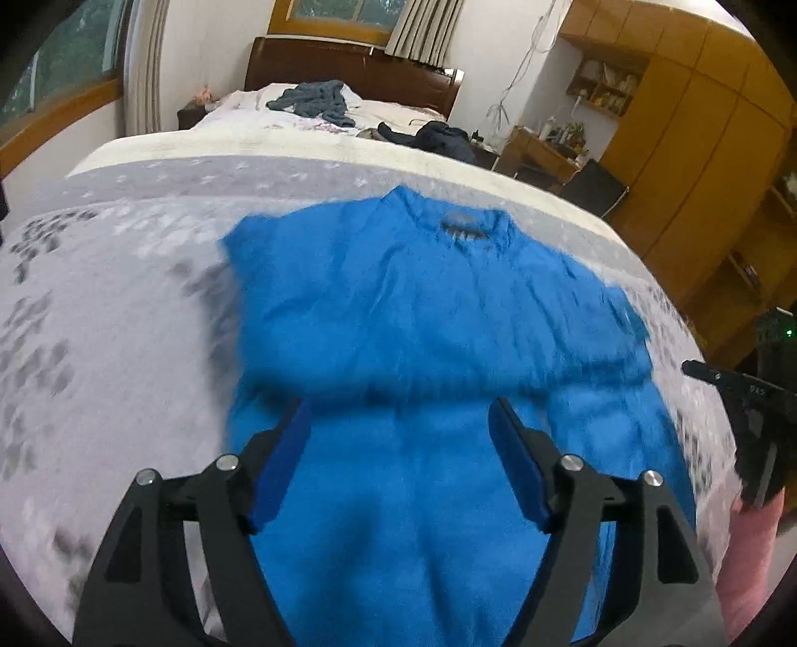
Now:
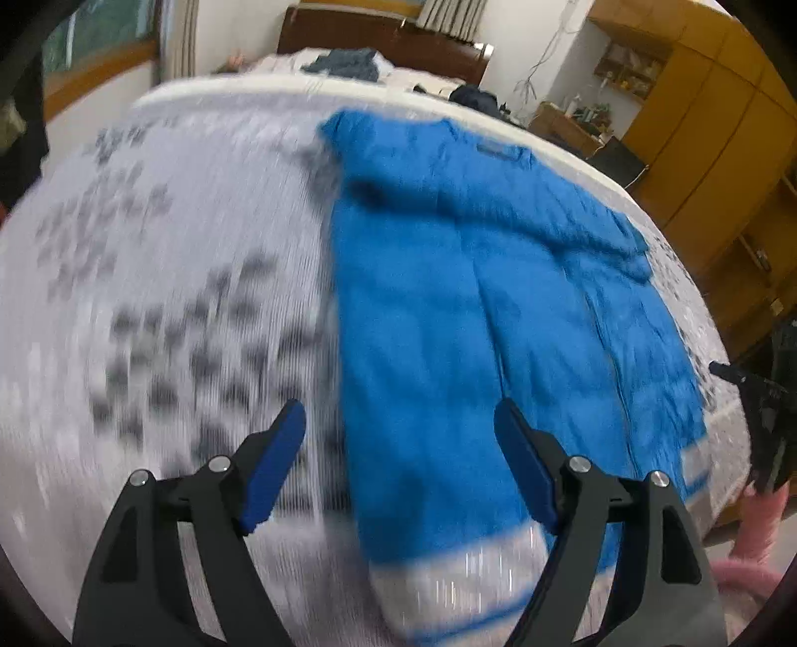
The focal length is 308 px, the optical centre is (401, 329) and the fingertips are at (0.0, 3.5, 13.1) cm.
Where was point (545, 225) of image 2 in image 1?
[526, 375]
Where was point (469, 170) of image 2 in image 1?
[423, 292]
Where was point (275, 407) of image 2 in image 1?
out of view
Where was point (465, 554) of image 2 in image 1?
out of view
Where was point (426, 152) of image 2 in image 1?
[359, 283]
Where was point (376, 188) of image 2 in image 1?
[278, 390]
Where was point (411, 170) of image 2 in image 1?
[328, 343]
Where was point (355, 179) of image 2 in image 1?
[249, 377]
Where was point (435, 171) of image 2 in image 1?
[367, 326]
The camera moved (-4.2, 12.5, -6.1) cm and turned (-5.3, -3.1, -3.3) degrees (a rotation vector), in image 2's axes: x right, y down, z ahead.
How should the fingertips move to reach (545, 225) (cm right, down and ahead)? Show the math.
Same point in image 1: (526, 375)
Lens distortion: too large to triangulate
Estimated depth ≈ 27.5 cm
Right of the camera ≈ 14.6 cm
Down from the camera ≈ -10.6 cm
Offset = (right, down, depth) - fingertips = (14.6, -10.6, 27.5) - (0.0, 3.5, 13.1) = (14.6, -14.1, 14.4) cm
Would the fingertips close on that exact spot? no
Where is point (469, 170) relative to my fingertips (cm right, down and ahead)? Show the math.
Same point in image 1: (423, 292)
Lens distortion: too large to triangulate
Estimated depth ≈ 27.8 cm
Right of the camera ≈ 6.9 cm
Down from the camera ≈ -16.3 cm
Offset = (right, down, depth) - fingertips = (6.9, -16.3, 27.8) - (0.0, 3.5, 13.1) = (6.9, -19.8, 14.7) cm
Would the fingertips close on that exact spot? no
